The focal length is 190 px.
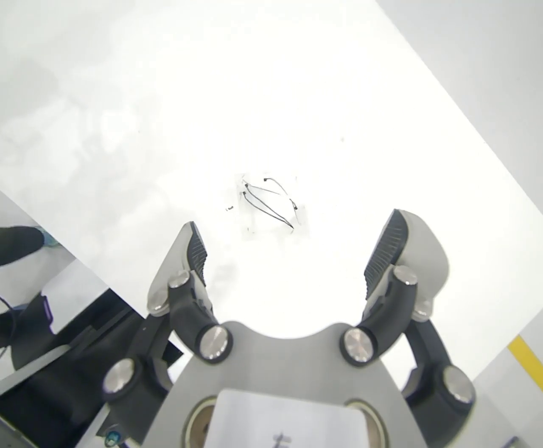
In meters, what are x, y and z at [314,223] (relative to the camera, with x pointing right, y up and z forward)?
(0.044, -0.022, 0.303)

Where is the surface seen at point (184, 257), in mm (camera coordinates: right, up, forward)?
(-51, -24, 94)

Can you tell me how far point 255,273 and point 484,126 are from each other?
1.509 ft

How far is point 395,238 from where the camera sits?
0.301 ft

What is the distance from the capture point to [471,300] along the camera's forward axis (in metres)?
0.330

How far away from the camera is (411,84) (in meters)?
0.303

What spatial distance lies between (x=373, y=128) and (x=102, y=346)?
2.934ft

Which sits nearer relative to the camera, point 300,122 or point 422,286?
point 422,286

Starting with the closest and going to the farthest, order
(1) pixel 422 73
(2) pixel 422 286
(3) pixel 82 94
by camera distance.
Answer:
(2) pixel 422 286
(3) pixel 82 94
(1) pixel 422 73

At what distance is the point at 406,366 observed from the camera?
326mm

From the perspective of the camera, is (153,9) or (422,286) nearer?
(422,286)

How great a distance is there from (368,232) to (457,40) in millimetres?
352

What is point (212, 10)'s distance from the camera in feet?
0.898

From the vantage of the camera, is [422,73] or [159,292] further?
[422,73]

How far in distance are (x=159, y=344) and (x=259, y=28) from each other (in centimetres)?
38.2

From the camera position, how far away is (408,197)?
12.31 inches

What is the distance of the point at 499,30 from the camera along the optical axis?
1.049ft

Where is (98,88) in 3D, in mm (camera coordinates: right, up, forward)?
(-268, 171, 267)

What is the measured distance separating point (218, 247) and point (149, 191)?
0.132 meters

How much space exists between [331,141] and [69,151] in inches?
15.04

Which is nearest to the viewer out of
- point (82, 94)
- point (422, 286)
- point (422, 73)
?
point (422, 286)

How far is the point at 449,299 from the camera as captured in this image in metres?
0.326

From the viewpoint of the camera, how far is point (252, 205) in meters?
0.294
